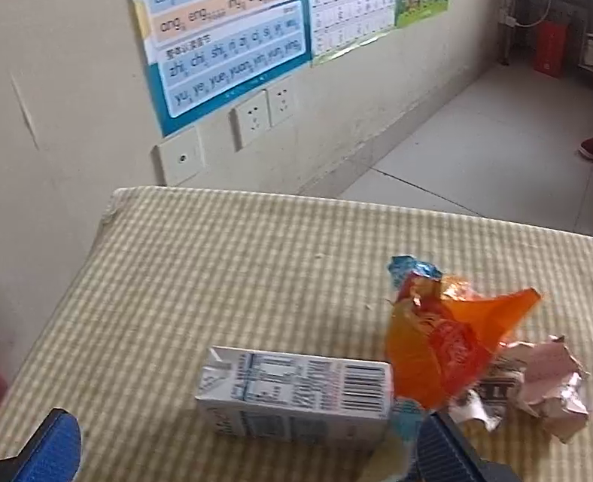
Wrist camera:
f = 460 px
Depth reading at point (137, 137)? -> roughly 66.6 cm
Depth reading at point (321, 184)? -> roughly 115.3 cm
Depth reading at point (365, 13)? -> roughly 102.3 cm
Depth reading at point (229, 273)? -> roughly 39.4 cm
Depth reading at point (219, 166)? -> roughly 84.0 cm
